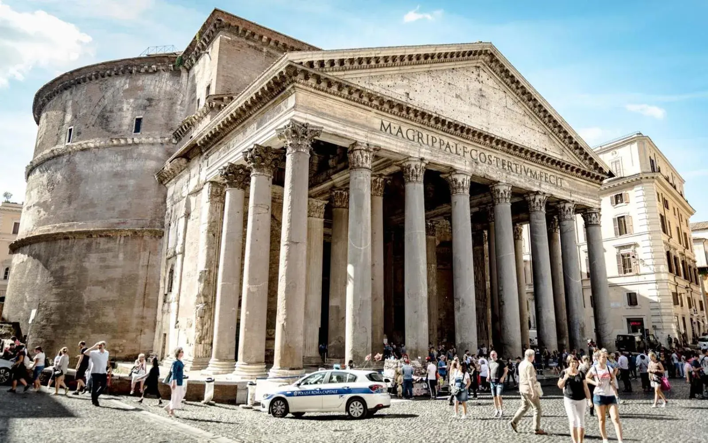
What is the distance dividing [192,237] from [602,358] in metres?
14.4

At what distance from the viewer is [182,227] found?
18.1 meters

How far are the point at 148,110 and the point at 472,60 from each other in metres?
15.5

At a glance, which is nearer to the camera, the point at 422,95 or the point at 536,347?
the point at 422,95

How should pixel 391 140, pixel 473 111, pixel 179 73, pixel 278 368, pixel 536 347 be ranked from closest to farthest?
pixel 278 368 → pixel 391 140 → pixel 473 111 → pixel 536 347 → pixel 179 73

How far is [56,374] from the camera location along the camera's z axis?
11000mm

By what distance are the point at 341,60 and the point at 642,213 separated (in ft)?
78.1

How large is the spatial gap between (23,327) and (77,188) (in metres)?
6.89

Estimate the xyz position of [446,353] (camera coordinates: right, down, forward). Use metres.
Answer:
(3.04, 4.30, 15.09)

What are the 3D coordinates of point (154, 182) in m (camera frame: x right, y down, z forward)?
(-9.35, -1.84, 21.67)

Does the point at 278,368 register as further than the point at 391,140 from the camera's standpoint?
No

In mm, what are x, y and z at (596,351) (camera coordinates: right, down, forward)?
(3645, 1952, 6938)

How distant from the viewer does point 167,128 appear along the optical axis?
22.5m

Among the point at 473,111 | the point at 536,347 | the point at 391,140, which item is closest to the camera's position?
the point at 391,140

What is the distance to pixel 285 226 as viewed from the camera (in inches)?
468

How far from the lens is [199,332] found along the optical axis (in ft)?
49.2

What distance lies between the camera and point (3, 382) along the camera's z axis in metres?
12.9

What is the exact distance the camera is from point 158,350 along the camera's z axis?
18.5 m

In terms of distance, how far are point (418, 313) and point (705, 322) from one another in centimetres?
3227

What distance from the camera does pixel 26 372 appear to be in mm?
11586

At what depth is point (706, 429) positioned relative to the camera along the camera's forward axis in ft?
24.4

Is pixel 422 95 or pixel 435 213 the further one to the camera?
pixel 435 213

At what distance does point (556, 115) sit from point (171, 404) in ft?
56.3
